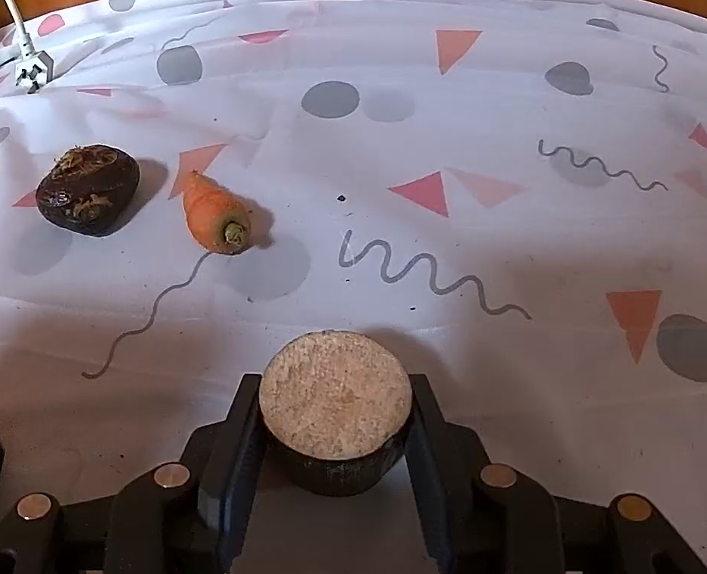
**Question:** The spot at (448, 302) vs the spot at (561, 391): is the first one nearer the camera? Answer in JSON.
**Answer:** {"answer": false}

**Question:** The spot at (387, 497) vs the spot at (501, 361): is the first one nearer the camera? Answer in JSON.
**Answer:** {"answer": true}

**Question:** The spot at (110, 204) vs the spot at (49, 385): is the first one nearer the camera? Answer in JSON.
**Answer:** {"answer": false}

**Question:** Depth to the spot at (646, 256), please. Report lengths in inches. Answer in JSON.
**Answer:** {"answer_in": 6.2}

**Question:** What distance separates the spot at (646, 256) from the spot at (49, 385)? Report lengths in inches. Answer in JSON.
**Answer:** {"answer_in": 8.7}

